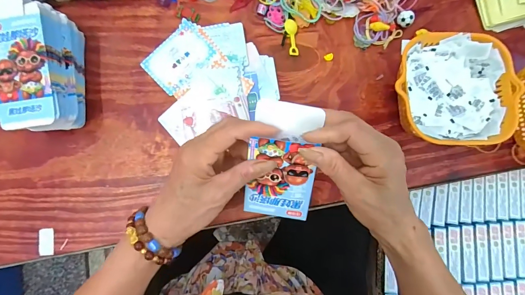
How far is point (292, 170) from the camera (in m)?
0.27
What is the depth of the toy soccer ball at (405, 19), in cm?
40.5
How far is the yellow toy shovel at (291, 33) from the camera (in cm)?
40.2
